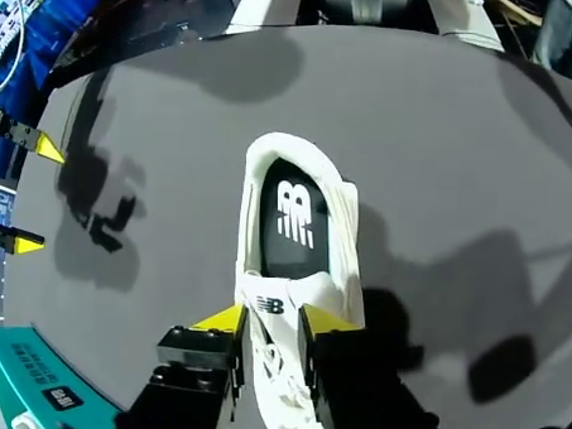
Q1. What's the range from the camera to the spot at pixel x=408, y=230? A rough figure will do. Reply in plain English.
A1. About 24 cm.

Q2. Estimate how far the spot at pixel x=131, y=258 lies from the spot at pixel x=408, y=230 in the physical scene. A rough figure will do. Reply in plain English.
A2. They're about 33 cm apart.

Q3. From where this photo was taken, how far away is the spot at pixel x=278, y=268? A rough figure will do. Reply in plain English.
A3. The depth is 23 cm.

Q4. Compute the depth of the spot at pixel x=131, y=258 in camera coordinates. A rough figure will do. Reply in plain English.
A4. About 31 cm from the camera.

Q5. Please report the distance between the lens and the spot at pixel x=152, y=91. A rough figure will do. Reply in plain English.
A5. The camera is 36 cm from the spot at pixel x=152, y=91.

